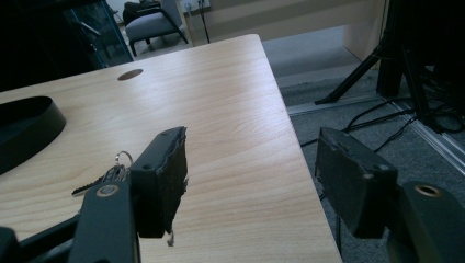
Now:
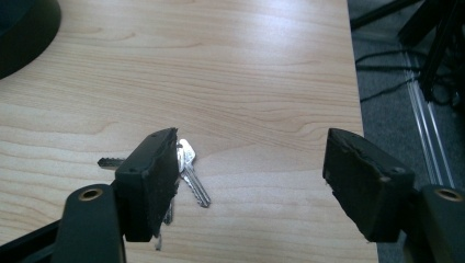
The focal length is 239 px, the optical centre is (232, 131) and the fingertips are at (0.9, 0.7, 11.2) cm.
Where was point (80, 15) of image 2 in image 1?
[78, 120]
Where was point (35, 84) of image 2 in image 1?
[38, 163]
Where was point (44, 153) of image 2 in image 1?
[32, 201]
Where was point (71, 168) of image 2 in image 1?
[51, 203]
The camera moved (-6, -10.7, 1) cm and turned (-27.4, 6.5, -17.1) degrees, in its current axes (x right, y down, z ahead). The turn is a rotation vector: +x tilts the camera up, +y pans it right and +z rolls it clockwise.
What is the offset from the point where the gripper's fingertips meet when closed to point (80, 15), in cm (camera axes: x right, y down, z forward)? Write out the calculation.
In image 1: (78, 120)
Lens distortion: small
Corrected for the turn = (78, 120) rotated by (27.4, -6.5, 17.1) degrees = (29, -84)
Disparity in y = -84 - 15 = -99 px
Pixels from centre = -84 - 131 = -215 px
Depth = (focal length * move down - pixels from centre * move ahead) / disparity = (239 * (-10.7) - (-215) * 1) / (-99) = (-2557.3 - (-215)) / (-99) = -2342.3 / (-99) = 23.7 cm
Right of the camera = (x - centre x) * depth / focal length = (80 - 232) * 23.7 / 239 = -15.1 cm
Down from the camera = (y - centre y) * depth / focal length = (15 - 131) * 23.7 / 239 = -11.5 cm
From the fingertips = (right, down, depth) - fingertips = (-15.1, -11.5, 23.7) - (0.9, 0.7, 11.2) = (-16.0, -12.2, 12.5) cm
Between the fingers? no
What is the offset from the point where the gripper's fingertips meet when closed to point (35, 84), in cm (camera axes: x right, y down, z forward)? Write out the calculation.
In image 1: (38, 163)
Lens distortion: small
Corrected for the turn = (38, 163) rotated by (27.4, -6.5, 17.1) degrees = (-23, -38)
Disparity in y = -38 - 84 = -122 px
Pixels from centre = -38 - 131 = -169 px
Depth = (focal length * move down - pixels from centre * move ahead) / disparity = (239 * (-10.7) - (-169) * 1) / (-122) = (-2557.3 - (-169)) / (-122) = -2388.3 / (-122) = 19.6 cm
Right of the camera: about -16.3 cm
Down from the camera: about -3.8 cm
From the fingertips = (right, down, depth) - fingertips = (-16.3, -3.8, 19.6) - (0.9, 0.7, 11.2) = (-17.2, -4.5, 8.4) cm
Between the fingers? no
